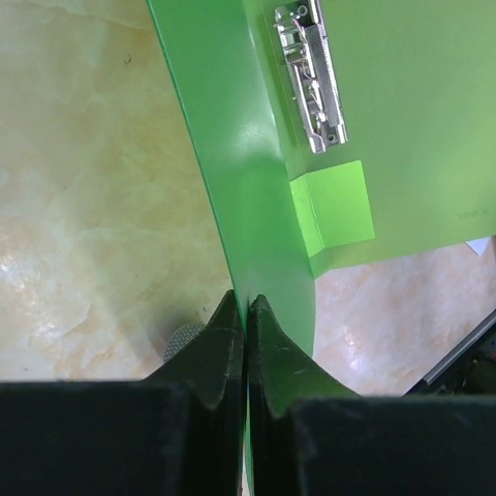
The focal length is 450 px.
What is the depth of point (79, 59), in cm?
23.6
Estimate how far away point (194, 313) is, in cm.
32.5
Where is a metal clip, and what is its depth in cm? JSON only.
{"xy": [300, 26], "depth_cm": 28.2}
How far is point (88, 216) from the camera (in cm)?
26.2
